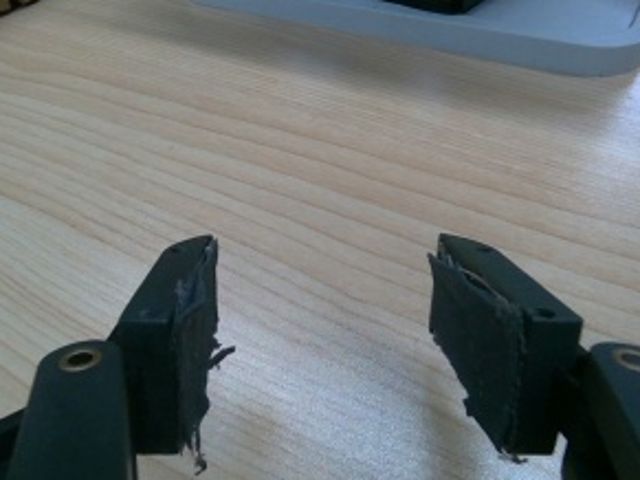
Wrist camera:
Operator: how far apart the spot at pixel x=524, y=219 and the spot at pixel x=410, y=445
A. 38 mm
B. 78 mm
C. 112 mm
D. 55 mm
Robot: B
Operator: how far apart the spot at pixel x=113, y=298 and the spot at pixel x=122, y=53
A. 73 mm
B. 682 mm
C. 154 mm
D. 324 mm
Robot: C
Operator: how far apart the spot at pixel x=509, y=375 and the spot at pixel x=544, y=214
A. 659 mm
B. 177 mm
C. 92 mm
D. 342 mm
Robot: C
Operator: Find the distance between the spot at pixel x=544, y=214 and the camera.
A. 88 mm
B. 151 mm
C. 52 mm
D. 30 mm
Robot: B
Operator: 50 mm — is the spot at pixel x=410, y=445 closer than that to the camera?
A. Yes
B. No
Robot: B
